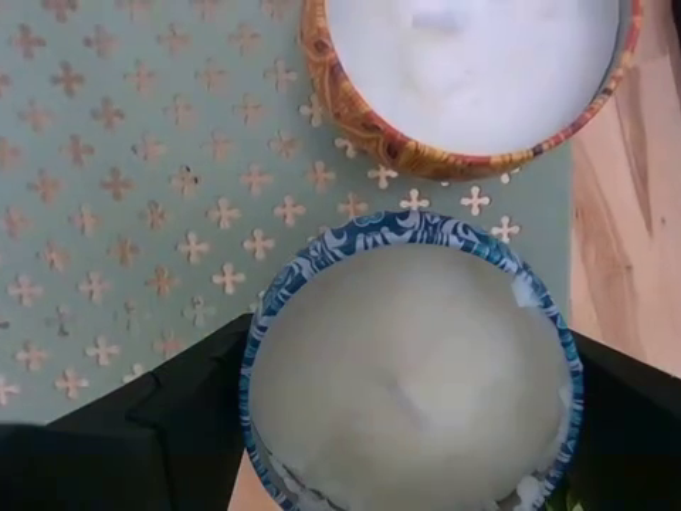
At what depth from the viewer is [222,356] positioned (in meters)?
0.082

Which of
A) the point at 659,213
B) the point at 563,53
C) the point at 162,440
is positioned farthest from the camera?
the point at 659,213

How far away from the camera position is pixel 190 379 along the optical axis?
0.072 meters

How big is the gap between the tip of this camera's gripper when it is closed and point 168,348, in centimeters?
5.6

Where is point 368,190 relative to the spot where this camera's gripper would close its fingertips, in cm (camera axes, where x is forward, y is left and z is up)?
(0.5, 0.7, 3.5)

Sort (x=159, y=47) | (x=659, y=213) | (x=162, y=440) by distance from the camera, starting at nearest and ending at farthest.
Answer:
(x=162, y=440) → (x=159, y=47) → (x=659, y=213)

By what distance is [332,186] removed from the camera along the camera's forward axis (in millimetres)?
113

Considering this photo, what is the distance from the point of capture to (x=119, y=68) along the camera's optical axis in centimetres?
10.5

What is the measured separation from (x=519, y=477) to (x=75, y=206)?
0.110 meters

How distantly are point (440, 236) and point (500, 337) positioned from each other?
0.020m

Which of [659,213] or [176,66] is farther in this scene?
[659,213]

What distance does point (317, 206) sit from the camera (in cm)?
11.3

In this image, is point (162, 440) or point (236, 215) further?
point (236, 215)

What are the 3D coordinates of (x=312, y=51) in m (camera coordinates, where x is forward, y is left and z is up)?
(0.082, 0.005, 0.036)

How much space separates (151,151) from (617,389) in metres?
0.106

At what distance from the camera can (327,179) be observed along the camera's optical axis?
113 millimetres

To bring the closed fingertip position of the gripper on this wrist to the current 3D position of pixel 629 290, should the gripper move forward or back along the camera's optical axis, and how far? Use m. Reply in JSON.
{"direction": "forward", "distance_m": 0.184}

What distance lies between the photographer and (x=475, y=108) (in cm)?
8.4

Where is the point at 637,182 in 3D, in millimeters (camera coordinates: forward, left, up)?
(284, -189, 46)

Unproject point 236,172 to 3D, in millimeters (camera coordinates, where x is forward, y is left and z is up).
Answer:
(111, 25, 20)

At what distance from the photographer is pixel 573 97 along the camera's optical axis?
0.083m

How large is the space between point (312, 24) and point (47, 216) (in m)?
0.076

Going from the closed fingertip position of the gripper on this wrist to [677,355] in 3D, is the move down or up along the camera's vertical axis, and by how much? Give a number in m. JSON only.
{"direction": "down", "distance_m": 0.049}

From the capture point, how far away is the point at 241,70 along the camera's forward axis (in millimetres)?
108

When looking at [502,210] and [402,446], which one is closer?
[402,446]

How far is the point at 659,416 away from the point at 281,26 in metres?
0.106
